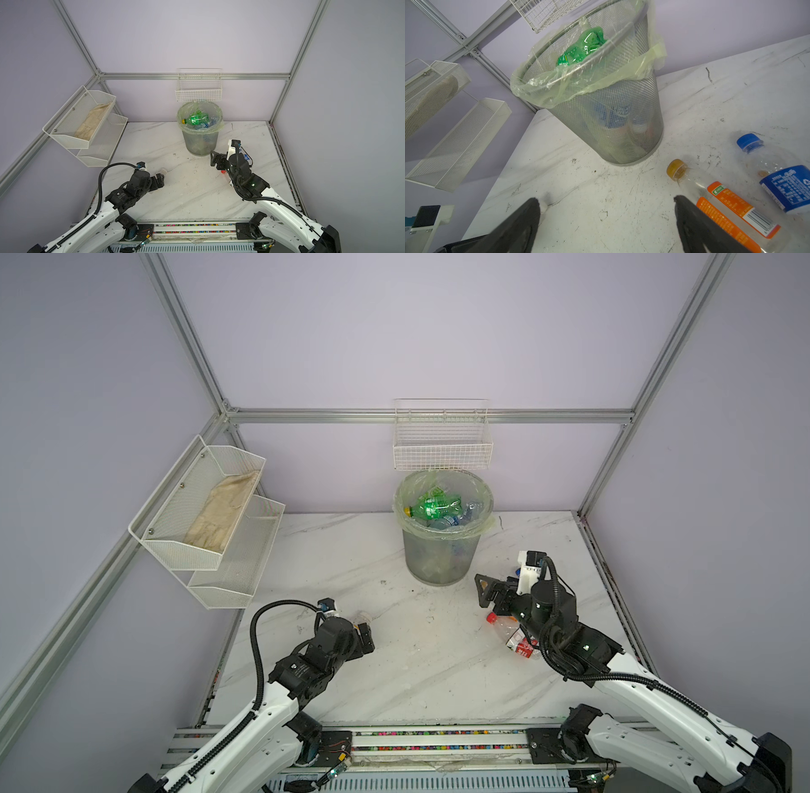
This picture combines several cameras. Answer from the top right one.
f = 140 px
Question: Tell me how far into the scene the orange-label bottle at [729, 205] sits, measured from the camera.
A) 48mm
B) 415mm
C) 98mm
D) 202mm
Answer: D)

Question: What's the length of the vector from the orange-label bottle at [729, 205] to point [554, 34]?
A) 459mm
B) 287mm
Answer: A)

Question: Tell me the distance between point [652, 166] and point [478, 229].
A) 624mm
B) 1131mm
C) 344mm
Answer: A)

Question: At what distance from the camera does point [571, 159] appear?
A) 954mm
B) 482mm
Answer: B)

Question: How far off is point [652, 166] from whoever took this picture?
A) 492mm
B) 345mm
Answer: B)

